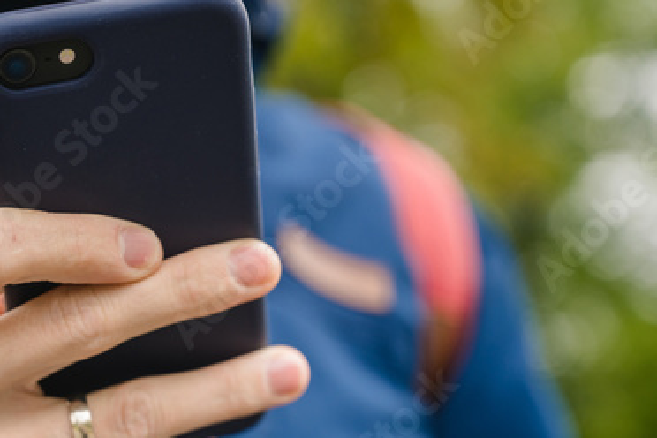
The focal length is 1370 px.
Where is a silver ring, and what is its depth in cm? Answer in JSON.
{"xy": [83, 433], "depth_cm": 39.6}
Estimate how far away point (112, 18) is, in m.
0.378
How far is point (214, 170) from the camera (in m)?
0.408
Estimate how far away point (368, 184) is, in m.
0.591
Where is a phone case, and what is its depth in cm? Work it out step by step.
Location: (133, 149)
Edge pixels: (98, 0), (200, 435)
Apparent size = √((200 - 98)² + (435 - 0)²) = 447 px
Real size ≈ 12.8 cm
Distance from the camera = focal length · real size / apparent size = 1370 · 12.8 / 447 = 39.2 cm
